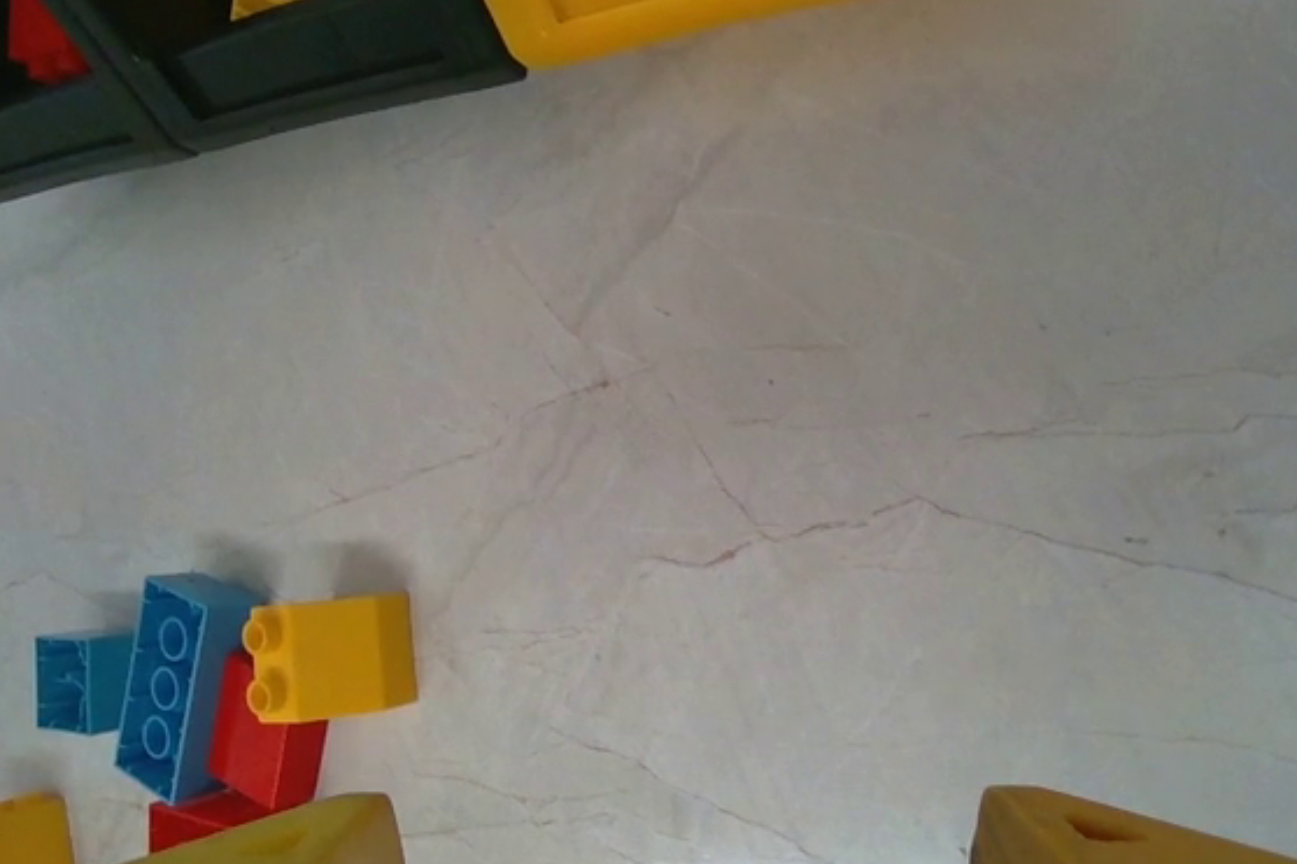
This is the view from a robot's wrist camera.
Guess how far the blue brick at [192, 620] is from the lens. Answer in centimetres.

The blue brick at [192, 620] sits about 28.0 centimeters away.

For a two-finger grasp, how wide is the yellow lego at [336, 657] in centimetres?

Around 4.2 centimeters, I'd say.

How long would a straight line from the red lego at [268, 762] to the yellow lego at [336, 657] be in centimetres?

4.9 centimeters or so.

